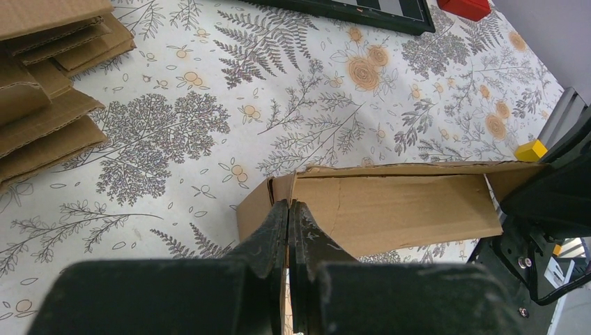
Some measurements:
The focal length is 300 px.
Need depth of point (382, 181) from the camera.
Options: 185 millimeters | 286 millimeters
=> 185 millimeters
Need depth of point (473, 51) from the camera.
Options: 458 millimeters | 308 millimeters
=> 458 millimeters
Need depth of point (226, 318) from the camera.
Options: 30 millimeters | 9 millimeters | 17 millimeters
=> 30 millimeters
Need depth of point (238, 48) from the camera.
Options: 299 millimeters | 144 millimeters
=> 299 millimeters
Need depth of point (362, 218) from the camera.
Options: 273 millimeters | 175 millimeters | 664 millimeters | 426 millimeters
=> 175 millimeters
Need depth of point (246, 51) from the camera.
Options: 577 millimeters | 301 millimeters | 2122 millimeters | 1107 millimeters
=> 301 millimeters
